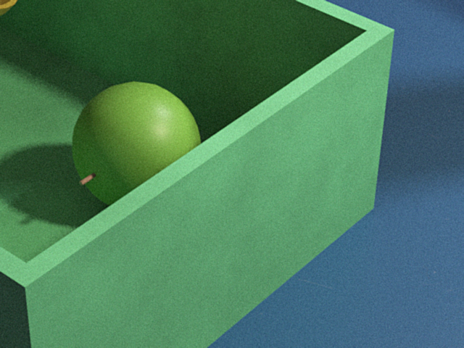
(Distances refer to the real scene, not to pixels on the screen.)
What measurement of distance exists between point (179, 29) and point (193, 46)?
0.043 feet

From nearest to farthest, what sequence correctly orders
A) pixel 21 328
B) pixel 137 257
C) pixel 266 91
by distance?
1. pixel 21 328
2. pixel 137 257
3. pixel 266 91

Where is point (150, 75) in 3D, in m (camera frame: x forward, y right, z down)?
(0.796, -0.051, -0.061)

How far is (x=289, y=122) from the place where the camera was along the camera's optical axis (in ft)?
2.02

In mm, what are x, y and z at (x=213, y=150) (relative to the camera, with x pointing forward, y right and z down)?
(576, -8, -11)

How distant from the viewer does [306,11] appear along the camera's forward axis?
0.68 m

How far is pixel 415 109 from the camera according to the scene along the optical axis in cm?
81.6

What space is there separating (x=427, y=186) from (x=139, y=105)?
185 mm

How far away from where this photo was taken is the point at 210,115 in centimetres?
77.6

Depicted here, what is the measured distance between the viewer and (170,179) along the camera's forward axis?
55.8cm

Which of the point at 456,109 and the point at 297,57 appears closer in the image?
the point at 297,57

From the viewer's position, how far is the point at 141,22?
778mm

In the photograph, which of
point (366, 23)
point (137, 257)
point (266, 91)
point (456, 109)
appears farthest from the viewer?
point (456, 109)

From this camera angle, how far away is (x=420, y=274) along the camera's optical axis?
691 millimetres

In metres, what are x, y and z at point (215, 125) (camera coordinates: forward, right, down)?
(0.777, -0.010, -0.029)

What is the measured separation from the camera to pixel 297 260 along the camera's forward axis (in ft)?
2.25

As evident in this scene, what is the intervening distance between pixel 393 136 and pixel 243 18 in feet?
0.45

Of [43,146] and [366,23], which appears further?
[43,146]

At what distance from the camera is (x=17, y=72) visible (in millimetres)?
834

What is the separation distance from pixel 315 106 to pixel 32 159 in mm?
209

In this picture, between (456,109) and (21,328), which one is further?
(456,109)

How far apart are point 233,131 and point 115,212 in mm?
78

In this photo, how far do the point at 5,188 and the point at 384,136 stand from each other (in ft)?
0.77
